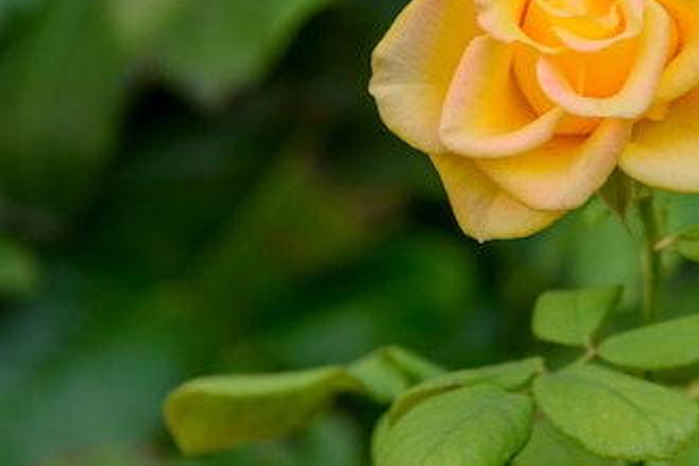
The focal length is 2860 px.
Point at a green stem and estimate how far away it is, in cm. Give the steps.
Position in the image: (649, 255)
Edge pixels: (647, 189), (651, 320)
Apparent size = √((651 - 647)² + (320 - 189)²) = 131 px
True size ≈ 2.8 cm
Distance from the camera = focal length · true size / apparent size = 2860 · 2.8 / 131 = 61.1 cm
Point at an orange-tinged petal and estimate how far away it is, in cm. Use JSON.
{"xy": [422, 62], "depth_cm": 56.4}
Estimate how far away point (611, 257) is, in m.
0.777
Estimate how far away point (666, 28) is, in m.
0.552
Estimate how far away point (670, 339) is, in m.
0.583
